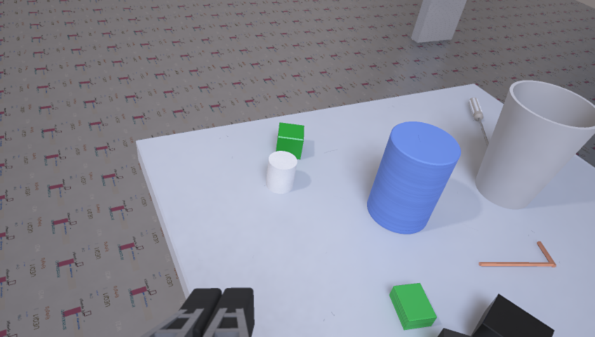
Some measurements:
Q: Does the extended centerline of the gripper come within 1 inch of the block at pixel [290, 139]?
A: No
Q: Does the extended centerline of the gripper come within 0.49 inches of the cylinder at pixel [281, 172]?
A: No
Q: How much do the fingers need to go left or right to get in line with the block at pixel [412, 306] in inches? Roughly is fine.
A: right by 4
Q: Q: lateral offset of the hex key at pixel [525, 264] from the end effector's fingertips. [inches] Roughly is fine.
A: right by 9
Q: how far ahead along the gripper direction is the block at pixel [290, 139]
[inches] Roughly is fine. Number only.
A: 12
